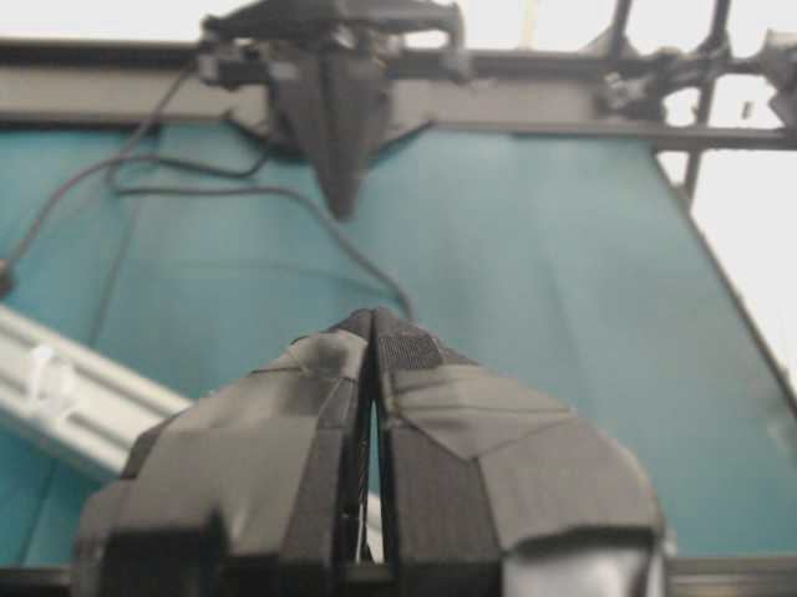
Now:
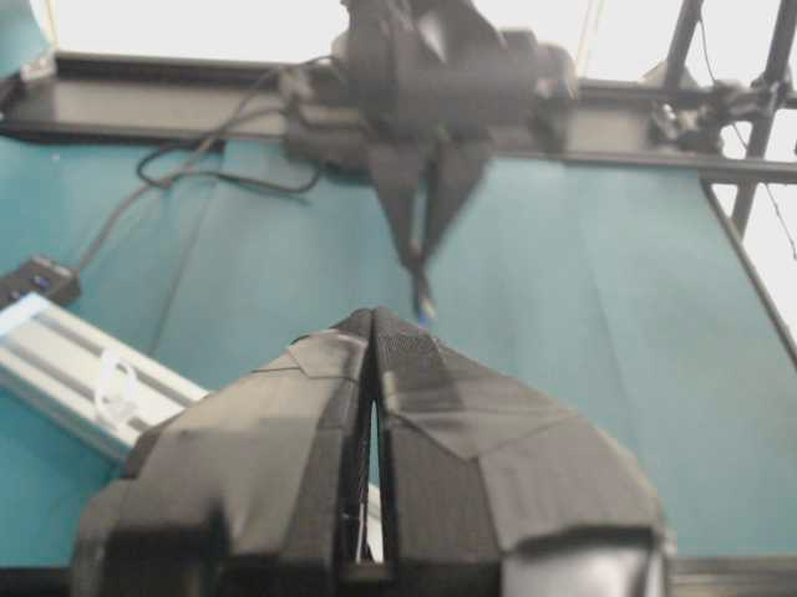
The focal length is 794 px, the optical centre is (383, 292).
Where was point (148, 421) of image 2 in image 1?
[90, 415]
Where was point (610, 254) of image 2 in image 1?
[560, 225]
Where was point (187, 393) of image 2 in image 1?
[130, 385]
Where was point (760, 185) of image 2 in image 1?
[709, 152]
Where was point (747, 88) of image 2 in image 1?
[687, 56]
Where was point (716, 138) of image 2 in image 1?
[660, 106]
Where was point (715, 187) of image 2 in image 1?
[663, 155]
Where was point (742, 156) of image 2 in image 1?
[688, 123]
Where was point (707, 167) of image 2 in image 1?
[653, 135]
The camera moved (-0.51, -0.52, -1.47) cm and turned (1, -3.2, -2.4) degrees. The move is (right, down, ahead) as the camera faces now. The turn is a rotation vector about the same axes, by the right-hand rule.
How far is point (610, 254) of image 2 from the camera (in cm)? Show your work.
Match in image 1: (560, 225)
Lens distortion: small
Without the rotation = (560, 225) rotated by (-1, 3.2, 2.4) degrees = (609, 247)
Parallax in y = 247 - 254 = -7 px, too small to triangulate
Estimated depth ~ 67.9 cm
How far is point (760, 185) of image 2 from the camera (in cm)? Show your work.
Match in image 1: (709, 152)
Lens distortion: small
Without the rotation = (709, 152) rotated by (-1, 3.2, 2.4) degrees = (767, 178)
Parallax in x = 767 - 760 = 7 px, too small to triangulate
Estimated depth ~ 78.3 cm
